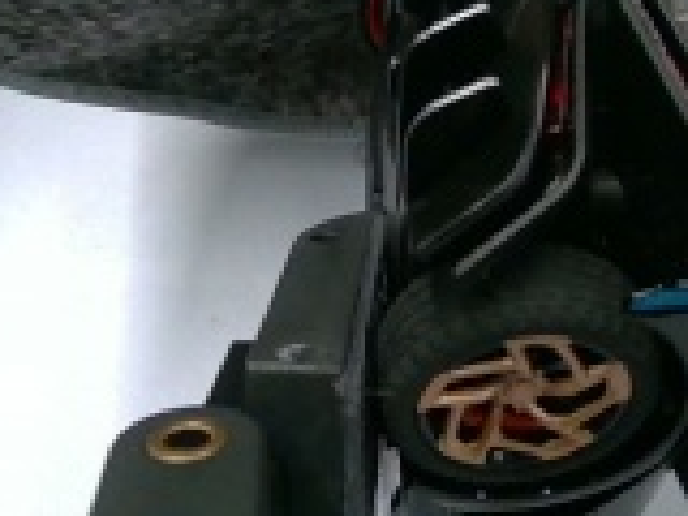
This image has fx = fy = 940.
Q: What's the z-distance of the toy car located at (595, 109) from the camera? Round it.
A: 8 cm.
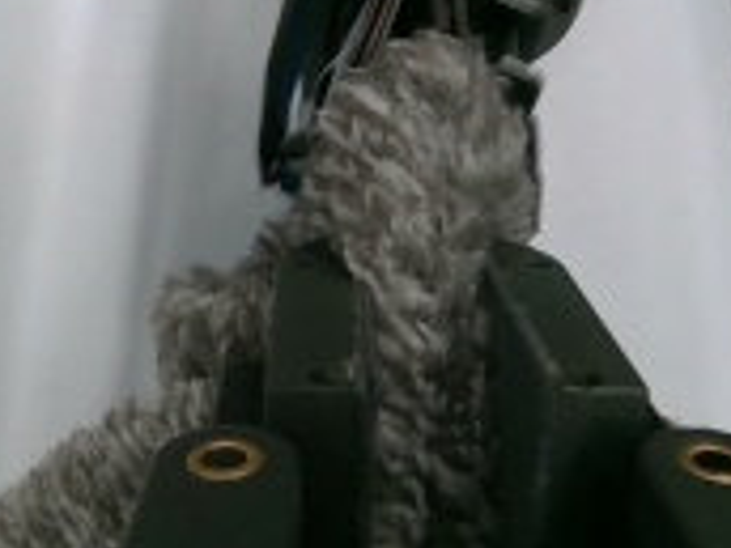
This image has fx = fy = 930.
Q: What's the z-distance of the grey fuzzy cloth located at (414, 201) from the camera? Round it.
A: 10 cm.
